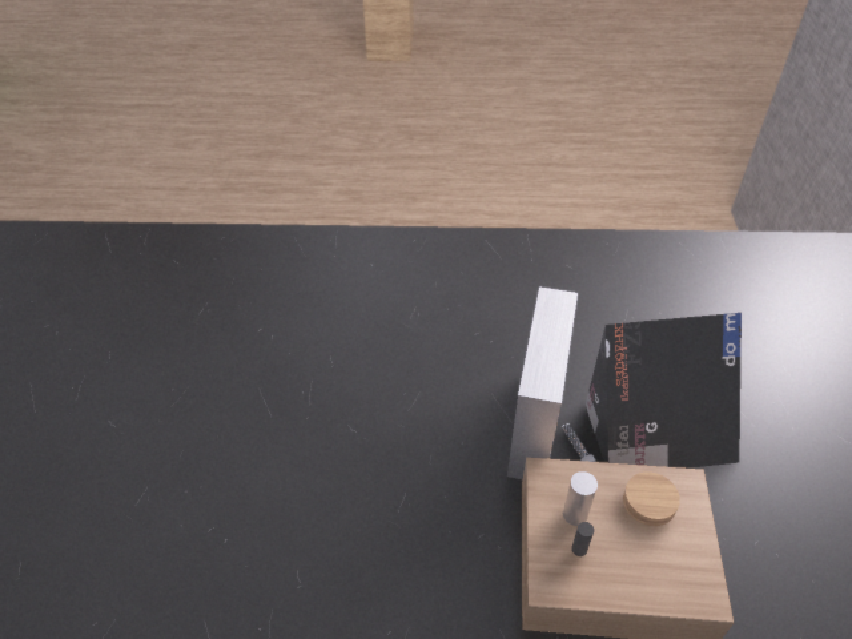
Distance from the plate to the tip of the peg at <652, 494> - 0.008 m
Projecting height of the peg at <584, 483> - 0.035 m
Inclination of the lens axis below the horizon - 47°
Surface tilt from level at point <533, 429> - 90°
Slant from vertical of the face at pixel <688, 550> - 90°
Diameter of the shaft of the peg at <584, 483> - 0.014 m
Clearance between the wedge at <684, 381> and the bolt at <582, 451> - 0.007 m
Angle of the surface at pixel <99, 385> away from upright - 90°
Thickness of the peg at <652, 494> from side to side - 0.031 m
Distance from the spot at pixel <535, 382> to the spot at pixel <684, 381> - 0.114 m
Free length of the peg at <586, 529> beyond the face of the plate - 0.024 m
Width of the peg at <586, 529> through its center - 0.009 m
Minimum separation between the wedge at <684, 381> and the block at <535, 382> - 0.020 m
